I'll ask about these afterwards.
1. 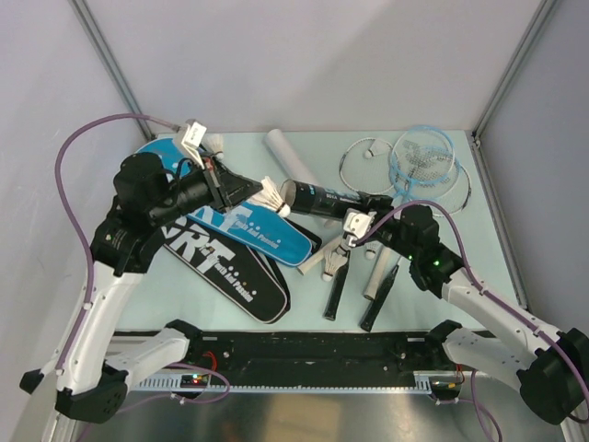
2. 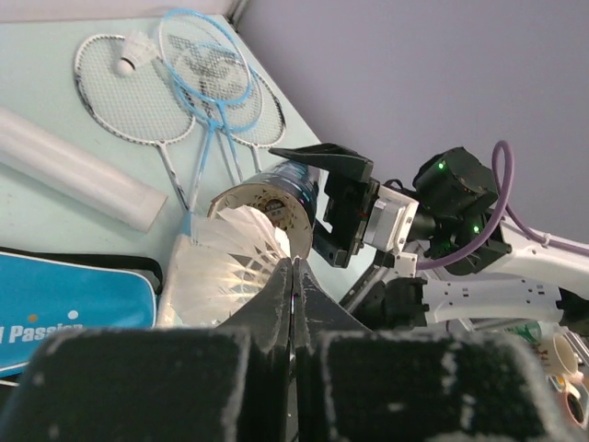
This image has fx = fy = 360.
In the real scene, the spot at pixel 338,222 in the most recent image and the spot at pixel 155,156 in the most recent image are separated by 37.4 cm, point to point.
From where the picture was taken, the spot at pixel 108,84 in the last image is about 61.6 cm away.
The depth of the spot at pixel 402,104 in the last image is 80.3 cm.
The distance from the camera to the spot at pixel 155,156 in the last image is 60.9 cm.
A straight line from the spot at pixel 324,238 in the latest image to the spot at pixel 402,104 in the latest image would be 54.5 cm long.
